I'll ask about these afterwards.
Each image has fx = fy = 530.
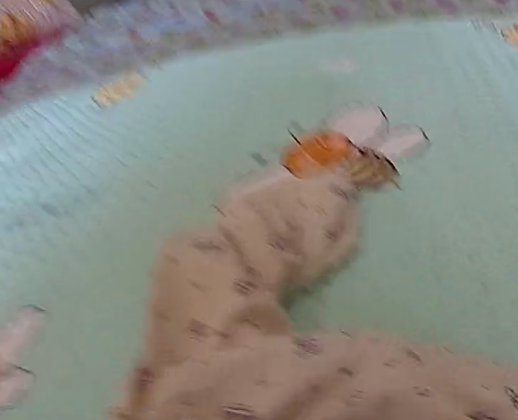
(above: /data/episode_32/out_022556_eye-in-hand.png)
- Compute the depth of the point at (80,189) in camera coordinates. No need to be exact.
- 52 centimeters
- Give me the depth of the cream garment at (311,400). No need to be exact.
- 19 centimeters
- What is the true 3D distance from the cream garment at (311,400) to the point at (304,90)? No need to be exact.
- 43 centimeters
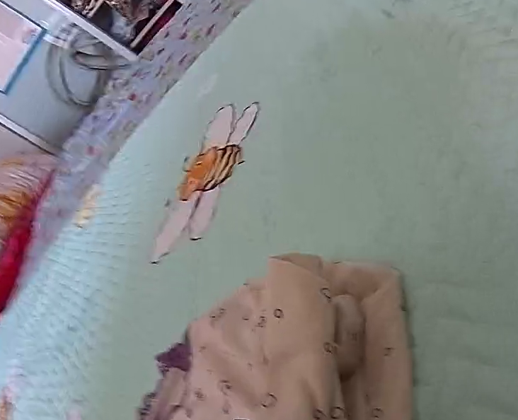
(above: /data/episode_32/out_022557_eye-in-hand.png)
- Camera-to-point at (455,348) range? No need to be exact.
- 19 centimeters
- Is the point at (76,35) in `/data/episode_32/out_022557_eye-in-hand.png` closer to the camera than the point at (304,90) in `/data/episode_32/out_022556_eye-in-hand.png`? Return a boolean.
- false
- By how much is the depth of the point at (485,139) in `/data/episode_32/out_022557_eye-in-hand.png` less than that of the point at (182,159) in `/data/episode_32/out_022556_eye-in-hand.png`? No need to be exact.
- 27 centimeters
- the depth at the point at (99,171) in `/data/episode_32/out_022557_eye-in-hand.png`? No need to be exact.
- 102 centimeters
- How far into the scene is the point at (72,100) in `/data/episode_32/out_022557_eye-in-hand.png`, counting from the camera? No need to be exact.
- 250 centimeters
